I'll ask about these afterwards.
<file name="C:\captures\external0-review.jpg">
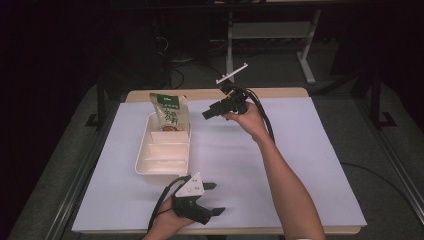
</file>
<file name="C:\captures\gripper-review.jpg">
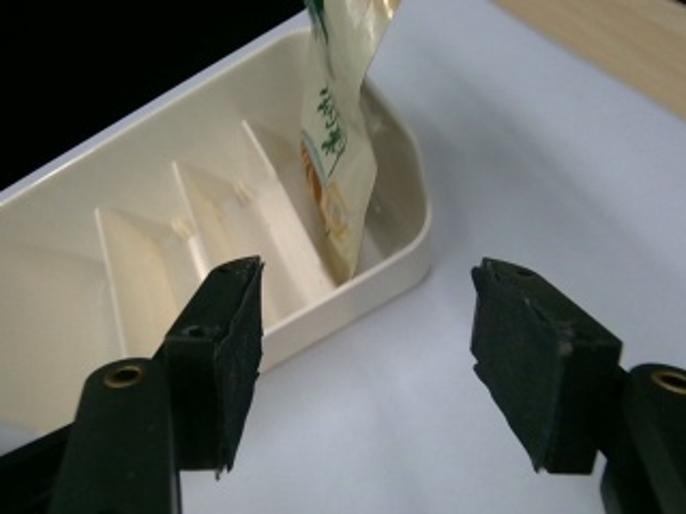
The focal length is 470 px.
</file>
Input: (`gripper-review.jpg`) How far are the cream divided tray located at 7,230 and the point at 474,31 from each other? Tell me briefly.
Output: About 14 inches, straight-line.
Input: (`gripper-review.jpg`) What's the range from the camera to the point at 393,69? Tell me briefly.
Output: 14 inches or so.
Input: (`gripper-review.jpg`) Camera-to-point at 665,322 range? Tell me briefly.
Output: Depth: 9 inches.
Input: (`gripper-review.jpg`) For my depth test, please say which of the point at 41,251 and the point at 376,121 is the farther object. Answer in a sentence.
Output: The point at 41,251, it's more distant.
